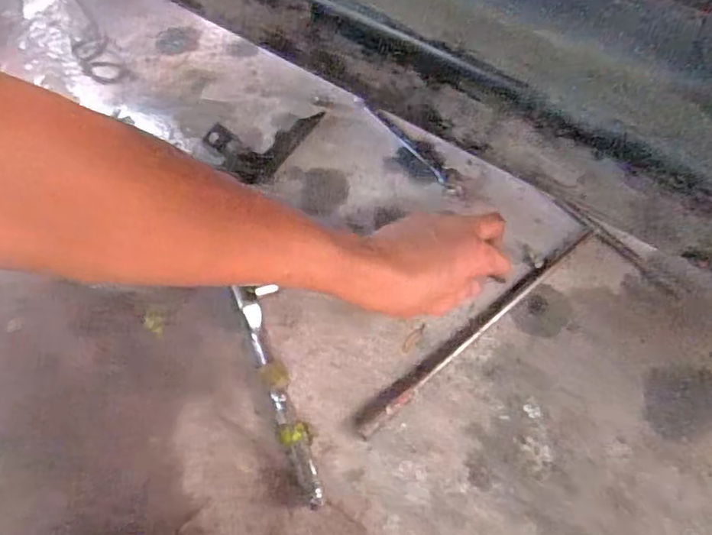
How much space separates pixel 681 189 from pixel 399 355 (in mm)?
334

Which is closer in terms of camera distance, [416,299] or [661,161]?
[661,161]

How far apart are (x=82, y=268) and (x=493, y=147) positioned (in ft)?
0.682

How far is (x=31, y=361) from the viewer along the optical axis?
466 millimetres

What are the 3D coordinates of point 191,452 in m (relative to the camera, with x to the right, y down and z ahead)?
(-0.126, 0.142, 0.423)

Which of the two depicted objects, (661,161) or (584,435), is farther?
(584,435)

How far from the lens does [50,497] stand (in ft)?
1.353

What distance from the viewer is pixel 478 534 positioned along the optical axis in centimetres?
38.7

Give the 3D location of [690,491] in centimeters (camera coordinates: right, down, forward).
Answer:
(24.3, 16.2, 40.1)

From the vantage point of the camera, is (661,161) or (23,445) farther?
(23,445)

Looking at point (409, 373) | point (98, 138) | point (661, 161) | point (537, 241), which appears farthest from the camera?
point (537, 241)

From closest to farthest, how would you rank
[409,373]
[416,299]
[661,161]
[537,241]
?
[661,161], [416,299], [409,373], [537,241]

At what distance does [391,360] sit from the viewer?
17.90 inches

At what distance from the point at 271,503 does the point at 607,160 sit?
348mm

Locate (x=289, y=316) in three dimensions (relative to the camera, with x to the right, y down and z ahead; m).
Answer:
(-0.057, 0.041, 0.471)

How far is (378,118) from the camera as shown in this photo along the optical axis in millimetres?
594

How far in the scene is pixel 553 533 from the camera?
387mm

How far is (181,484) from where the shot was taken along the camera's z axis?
413mm

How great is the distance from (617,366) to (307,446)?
26.2 cm

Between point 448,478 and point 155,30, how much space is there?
598 millimetres

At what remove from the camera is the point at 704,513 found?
392 mm

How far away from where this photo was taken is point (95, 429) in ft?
1.427

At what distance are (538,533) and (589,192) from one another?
0.315m
